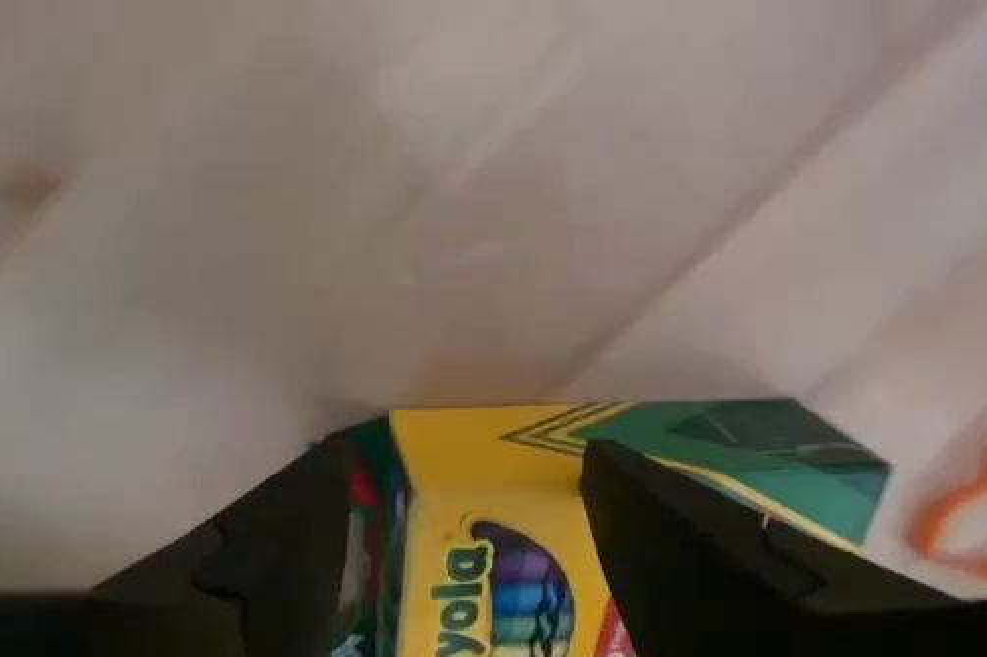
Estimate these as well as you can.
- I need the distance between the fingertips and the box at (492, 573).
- 0.7 inches.
